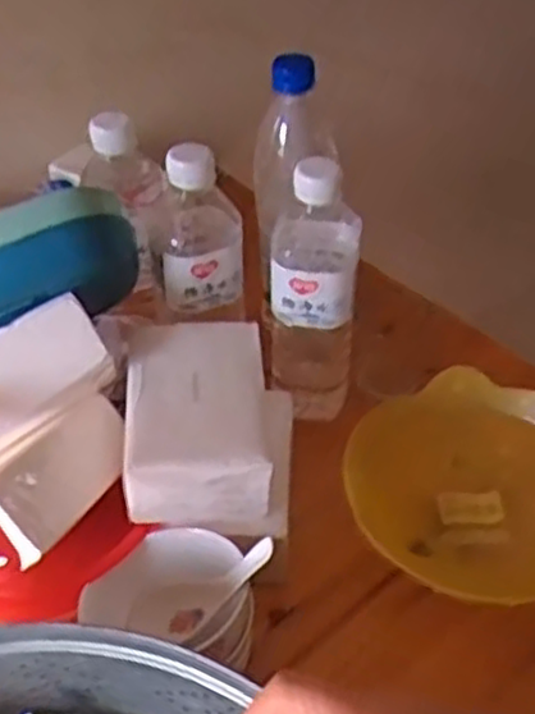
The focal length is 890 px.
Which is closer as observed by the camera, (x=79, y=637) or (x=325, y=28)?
(x=79, y=637)

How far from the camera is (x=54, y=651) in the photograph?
1.518 feet

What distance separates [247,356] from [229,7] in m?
0.50

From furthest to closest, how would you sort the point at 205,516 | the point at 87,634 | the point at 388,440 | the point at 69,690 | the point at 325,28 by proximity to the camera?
the point at 325,28 > the point at 388,440 > the point at 205,516 > the point at 69,690 > the point at 87,634

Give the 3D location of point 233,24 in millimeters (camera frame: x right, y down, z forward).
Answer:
(-36, -356, 972)

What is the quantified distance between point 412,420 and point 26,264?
293mm

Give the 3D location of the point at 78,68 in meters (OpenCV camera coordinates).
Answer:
(-0.159, -0.243, 0.765)

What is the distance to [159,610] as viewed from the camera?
53.9cm

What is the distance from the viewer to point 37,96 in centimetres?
77.5

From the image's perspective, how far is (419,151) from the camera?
3.931 feet

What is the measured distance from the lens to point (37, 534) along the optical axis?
0.52m

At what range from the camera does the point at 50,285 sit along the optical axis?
0.56m

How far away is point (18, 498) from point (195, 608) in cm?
12.4

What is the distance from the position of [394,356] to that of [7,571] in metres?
0.41

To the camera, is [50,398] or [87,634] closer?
[87,634]

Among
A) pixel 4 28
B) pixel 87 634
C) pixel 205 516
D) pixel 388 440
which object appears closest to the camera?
pixel 87 634

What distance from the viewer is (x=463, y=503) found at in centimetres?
61.6

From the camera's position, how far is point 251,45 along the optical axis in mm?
990

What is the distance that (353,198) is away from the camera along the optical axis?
1.28 meters

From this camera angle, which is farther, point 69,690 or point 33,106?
point 33,106

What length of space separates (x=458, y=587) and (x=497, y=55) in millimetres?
687

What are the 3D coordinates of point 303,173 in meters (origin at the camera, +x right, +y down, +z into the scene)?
(0.023, -0.117, 0.572)

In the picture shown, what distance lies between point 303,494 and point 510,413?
6.37 inches
